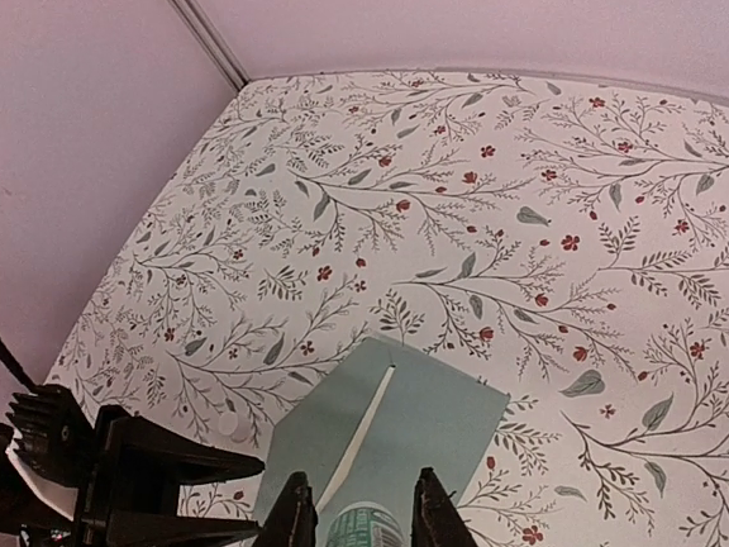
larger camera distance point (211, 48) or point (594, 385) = point (211, 48)
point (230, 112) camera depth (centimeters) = 70.0
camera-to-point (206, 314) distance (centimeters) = 46.4
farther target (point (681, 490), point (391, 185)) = point (391, 185)
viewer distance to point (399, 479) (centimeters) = 29.9
